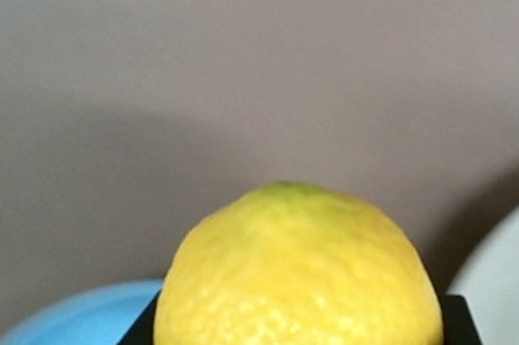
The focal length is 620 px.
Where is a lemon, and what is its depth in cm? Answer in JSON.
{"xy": [301, 337], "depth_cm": 11.3}
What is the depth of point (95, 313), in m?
0.27
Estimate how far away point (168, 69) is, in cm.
26.0
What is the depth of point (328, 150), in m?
0.27
